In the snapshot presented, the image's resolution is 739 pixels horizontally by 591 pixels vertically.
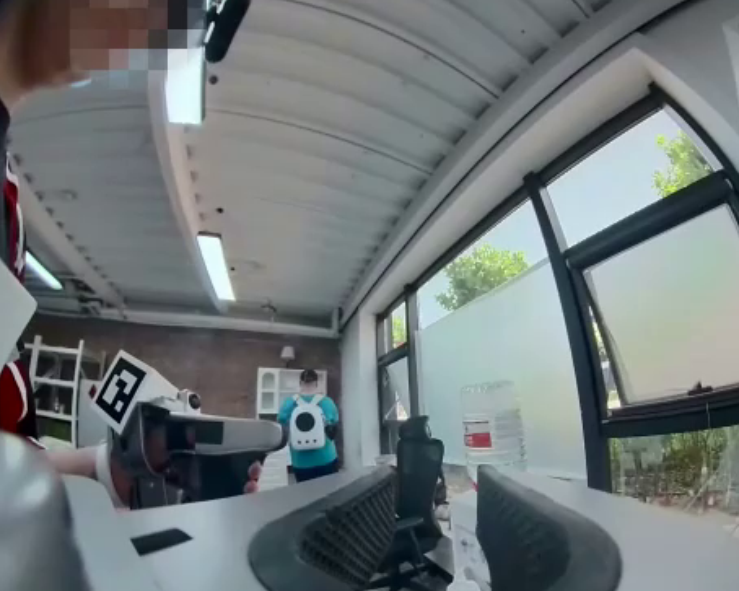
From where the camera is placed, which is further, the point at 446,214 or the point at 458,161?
the point at 446,214

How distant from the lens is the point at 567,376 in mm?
1029

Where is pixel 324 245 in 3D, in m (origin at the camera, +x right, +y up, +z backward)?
(-0.520, 0.583, -2.937)

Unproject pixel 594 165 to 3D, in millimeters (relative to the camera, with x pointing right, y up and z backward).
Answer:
(1286, 884, -1058)

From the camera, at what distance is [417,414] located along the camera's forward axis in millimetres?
2420

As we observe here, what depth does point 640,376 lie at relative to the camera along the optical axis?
0.692 metres

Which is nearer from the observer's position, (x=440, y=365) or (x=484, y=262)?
(x=484, y=262)

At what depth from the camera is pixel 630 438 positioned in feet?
1.925

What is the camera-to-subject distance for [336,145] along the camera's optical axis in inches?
72.24

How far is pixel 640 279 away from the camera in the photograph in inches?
30.03

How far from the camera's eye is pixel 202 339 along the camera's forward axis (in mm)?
4002

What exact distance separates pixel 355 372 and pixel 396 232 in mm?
2203

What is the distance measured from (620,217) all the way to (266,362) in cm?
474.1

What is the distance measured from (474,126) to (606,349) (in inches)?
66.55

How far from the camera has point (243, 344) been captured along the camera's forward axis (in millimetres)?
4149

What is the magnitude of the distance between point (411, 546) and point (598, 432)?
1183 mm

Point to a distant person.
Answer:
(308,419)

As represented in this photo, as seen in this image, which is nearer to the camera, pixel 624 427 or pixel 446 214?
pixel 624 427
